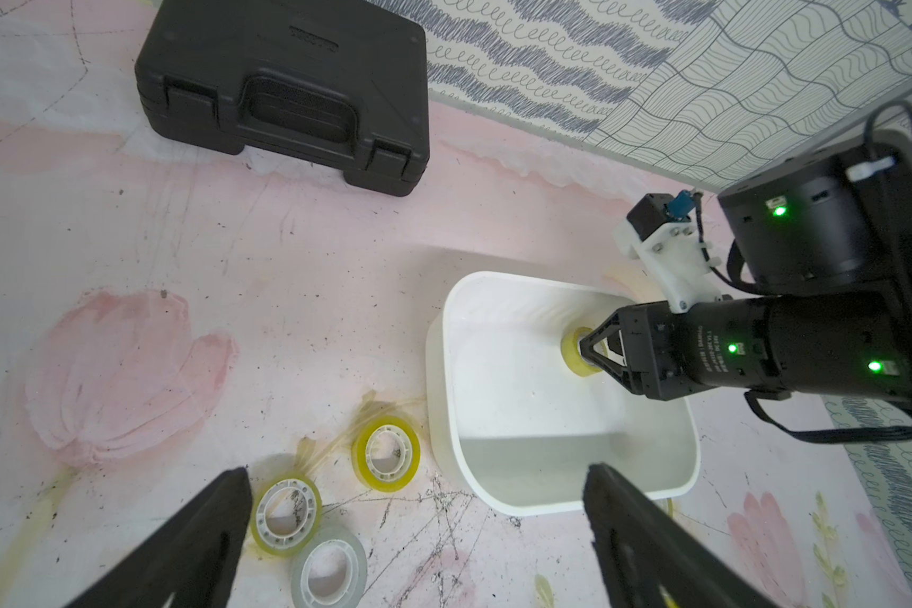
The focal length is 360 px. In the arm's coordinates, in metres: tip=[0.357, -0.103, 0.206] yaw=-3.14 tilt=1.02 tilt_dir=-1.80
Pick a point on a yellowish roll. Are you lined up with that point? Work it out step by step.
Yellowish roll: pixel (393, 426)
Going straight down, the gripper lands at: (323, 494)
Offset right in the image ≈ 0.044 m
Offset up in the image ≈ 0.042 m
Image right, in the arm's axes = (cos(yaw), sin(yaw)) = (cos(-3.14), sin(-3.14)) = (-1.000, -0.002)
Image up, in the arm's axes = (-sin(yaw), cos(yaw)) = (0.002, -1.000)
Move = offset right * image right + offset up * image up = 0.044 * (-1.000, -0.002) + 0.042 * (0.002, -1.000) = (-0.044, -0.042) m
Goal = tip + move = (0.357, -0.103) + (-0.044, -0.042) = (0.313, -0.145) m
Length of the move = sqrt((-0.044)^2 + (-0.042)^2) = 0.061 m
Lined up (within 0.02 m)? 0.061 >= 0.02, so no
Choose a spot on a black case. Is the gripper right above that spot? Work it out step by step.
Black case: pixel (273, 64)
Going straight down, the gripper lands at: (323, 494)
Offset right in the image ≈ -0.088 m
Offset up in the image ≈ 0.292 m
Image right, in the arm's axes = (cos(yaw), sin(yaw)) = (cos(-3.14), sin(-3.14)) = (-1.000, -0.002)
Image up, in the arm's axes = (-sin(yaw), cos(yaw)) = (0.002, -1.000)
Move = offset right * image right + offset up * image up = -0.088 * (-1.000, -0.002) + 0.292 * (0.002, -1.000) = (0.089, -0.292) m
Goal = tip + move = (0.357, -0.103) + (0.089, -0.292) = (0.446, -0.395) m
Length of the move = sqrt(0.089^2 + (-0.292)^2) = 0.305 m
Lined up (within 0.02 m)? 0.305 >= 0.02, so no
